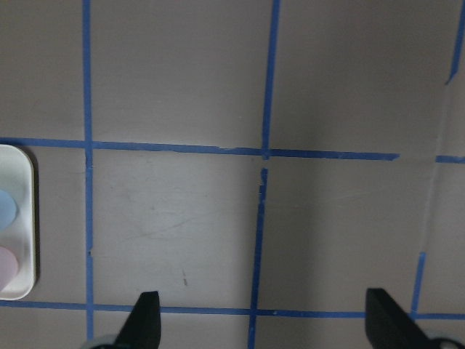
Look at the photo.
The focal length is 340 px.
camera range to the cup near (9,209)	458 millimeters
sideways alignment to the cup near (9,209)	322 millimeters to the left
